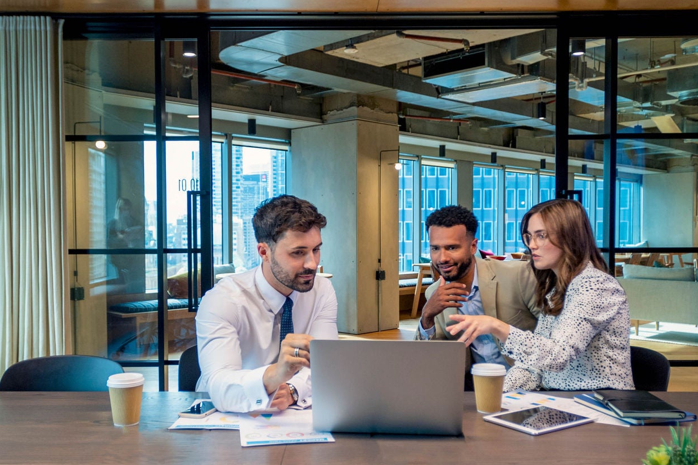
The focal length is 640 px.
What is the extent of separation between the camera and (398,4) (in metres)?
3.57

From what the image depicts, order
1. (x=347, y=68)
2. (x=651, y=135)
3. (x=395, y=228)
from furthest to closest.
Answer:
(x=395, y=228) → (x=347, y=68) → (x=651, y=135)

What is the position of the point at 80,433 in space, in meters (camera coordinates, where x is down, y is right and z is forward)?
(0.53, -0.71, 1.76)

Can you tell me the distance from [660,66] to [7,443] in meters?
3.69

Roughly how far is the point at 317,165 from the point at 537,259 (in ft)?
19.2

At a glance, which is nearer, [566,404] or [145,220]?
[566,404]

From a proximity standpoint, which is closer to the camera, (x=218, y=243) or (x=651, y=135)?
(x=651, y=135)

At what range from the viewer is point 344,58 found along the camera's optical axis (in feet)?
19.6

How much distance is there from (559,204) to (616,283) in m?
0.35

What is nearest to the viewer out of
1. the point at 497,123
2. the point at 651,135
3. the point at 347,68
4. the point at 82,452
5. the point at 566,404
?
the point at 82,452

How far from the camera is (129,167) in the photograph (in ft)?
13.1

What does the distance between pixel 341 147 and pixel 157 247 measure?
4037mm

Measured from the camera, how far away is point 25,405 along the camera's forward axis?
205 centimetres

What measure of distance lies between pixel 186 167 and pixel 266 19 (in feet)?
3.32

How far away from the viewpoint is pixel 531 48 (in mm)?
5027

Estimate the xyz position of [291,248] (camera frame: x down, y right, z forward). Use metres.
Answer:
(0.05, -0.19, 2.21)

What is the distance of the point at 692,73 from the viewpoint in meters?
3.65

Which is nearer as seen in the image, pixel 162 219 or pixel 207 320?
pixel 207 320

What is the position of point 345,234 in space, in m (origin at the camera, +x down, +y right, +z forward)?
(0.02, -0.03, 7.66)

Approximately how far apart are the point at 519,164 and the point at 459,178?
5.80 ft

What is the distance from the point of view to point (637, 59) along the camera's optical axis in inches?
146

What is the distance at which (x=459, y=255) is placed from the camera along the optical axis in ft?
8.81

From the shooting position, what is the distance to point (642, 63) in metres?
3.71
